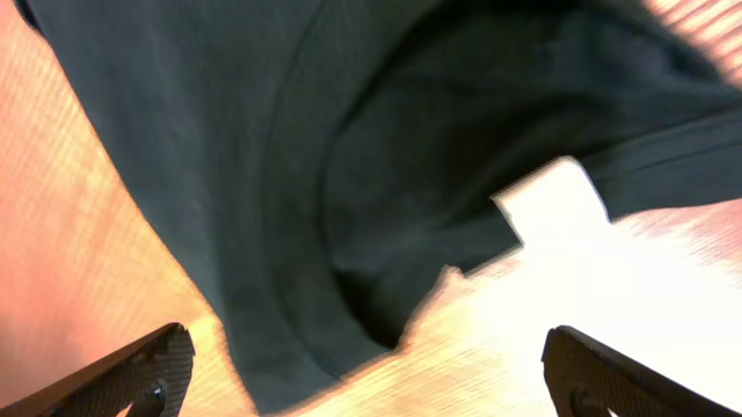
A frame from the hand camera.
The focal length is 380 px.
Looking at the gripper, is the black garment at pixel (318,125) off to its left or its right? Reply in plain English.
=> The answer is left.
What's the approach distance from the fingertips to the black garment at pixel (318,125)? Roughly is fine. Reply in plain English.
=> About 102mm.
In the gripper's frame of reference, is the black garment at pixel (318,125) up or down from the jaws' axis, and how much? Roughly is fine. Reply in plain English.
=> About 33mm up.
